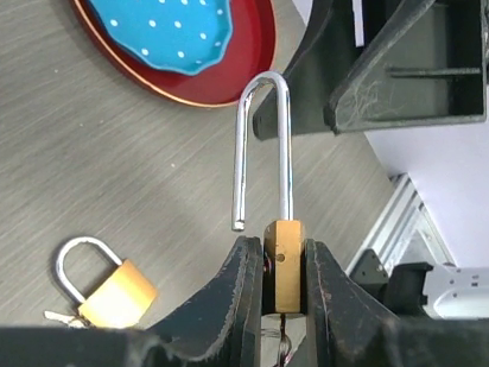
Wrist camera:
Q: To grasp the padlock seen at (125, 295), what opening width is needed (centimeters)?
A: Probably around 6.4 cm.
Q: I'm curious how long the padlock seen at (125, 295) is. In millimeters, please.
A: around 97 mm
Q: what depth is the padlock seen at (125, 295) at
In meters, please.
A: About 0.448 m.
